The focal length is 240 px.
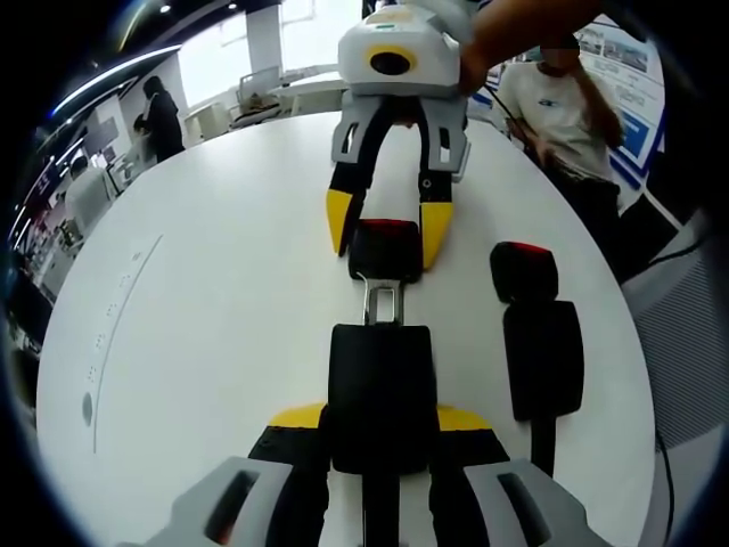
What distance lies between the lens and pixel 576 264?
0.19 m

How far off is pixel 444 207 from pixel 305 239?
11.8 cm

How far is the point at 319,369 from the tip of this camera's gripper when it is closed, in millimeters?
45

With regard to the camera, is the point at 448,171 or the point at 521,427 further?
the point at 448,171

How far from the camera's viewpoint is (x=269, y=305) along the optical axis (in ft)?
0.54

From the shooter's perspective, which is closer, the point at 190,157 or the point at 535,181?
the point at 535,181

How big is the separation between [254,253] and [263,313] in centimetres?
6.6

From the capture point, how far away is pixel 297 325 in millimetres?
155

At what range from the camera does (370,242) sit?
0.538 feet

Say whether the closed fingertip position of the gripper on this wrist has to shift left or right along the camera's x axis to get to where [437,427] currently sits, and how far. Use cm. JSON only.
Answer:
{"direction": "right", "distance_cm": 2.2}

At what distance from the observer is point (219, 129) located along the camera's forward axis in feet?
7.76

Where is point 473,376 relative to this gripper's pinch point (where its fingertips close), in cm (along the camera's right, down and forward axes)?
(5.7, -0.7, 1.8)

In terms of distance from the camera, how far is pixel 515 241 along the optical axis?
0.659ft

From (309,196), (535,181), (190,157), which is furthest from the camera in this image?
(190,157)

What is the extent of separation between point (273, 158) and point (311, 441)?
37.5cm

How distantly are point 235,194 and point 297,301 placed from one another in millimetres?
206

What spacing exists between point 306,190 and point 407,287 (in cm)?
16.7

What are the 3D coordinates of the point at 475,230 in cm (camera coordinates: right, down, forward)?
(9.3, -5.8, 20.6)

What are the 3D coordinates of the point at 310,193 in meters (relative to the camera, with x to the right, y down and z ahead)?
(-0.071, -0.109, 0.242)

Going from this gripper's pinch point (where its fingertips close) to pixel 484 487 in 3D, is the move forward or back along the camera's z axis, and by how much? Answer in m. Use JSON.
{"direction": "back", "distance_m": 0.071}

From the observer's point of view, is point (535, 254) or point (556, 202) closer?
point (535, 254)

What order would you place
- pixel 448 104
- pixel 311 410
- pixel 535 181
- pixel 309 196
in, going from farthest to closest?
pixel 535 181
pixel 309 196
pixel 448 104
pixel 311 410

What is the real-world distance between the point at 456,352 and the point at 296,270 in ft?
0.43

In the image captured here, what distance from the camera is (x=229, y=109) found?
4.718ft

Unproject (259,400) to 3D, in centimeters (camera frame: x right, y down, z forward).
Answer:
(-7.1, 6.6, 12.5)

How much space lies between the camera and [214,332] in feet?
0.49

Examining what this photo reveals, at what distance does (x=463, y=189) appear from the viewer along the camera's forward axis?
246mm
